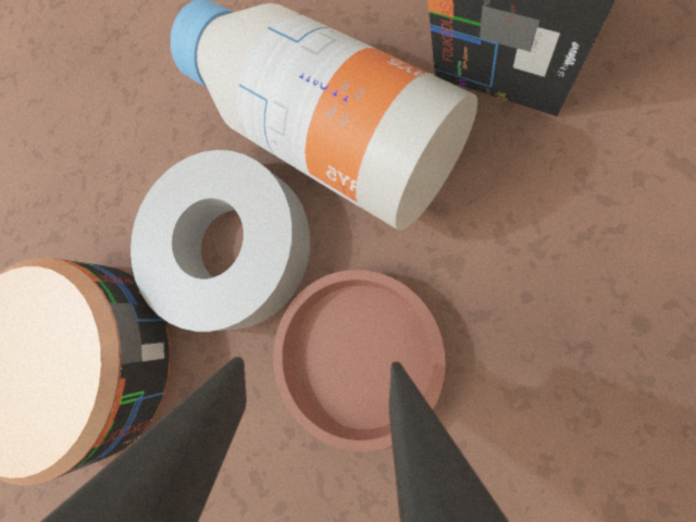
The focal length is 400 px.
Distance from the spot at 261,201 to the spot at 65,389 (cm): 9.7 cm
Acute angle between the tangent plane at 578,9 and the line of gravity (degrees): 0°
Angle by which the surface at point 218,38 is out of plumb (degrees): 63°
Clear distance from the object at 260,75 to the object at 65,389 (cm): 7.8 cm
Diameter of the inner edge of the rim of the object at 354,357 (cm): 5.6 cm
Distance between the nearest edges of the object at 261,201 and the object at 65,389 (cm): 0.6 cm
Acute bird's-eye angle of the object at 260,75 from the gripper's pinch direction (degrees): 33°
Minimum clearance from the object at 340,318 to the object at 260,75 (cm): 1.7 cm
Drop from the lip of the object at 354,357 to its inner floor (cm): 0.8 cm
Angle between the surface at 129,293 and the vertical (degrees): 0°
